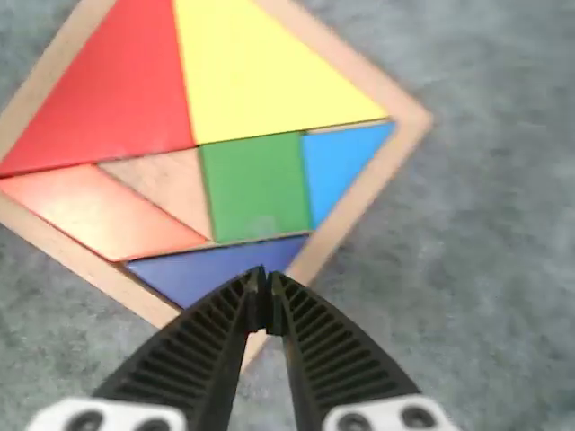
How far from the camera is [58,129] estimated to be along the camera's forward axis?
0.136 m

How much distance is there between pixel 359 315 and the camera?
0.529 feet

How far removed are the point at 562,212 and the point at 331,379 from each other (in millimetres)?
129

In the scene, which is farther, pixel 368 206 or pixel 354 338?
pixel 368 206

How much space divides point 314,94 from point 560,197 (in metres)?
0.106

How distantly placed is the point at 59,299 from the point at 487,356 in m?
0.169

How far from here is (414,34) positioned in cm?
15.1

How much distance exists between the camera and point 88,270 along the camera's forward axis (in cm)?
14.3

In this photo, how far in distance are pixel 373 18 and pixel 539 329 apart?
139 mm

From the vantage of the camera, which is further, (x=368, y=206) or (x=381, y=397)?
(x=368, y=206)

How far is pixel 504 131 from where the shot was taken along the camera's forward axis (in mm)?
157

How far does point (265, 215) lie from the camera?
0.472 ft

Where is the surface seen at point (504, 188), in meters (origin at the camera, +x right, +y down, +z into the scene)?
(0.081, -0.011, 0.159)

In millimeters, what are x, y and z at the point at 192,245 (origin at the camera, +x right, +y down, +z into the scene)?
(-37, 11, 144)

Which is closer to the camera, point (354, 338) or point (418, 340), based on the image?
point (354, 338)

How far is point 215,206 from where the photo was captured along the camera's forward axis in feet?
0.467

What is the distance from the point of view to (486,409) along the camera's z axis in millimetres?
168

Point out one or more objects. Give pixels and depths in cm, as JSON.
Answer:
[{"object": "plain wood triangle", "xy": [171, 181], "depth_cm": 14.1}, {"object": "blue triangle", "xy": [339, 162], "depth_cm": 14.6}, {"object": "tray", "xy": [405, 136], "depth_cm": 14.7}]
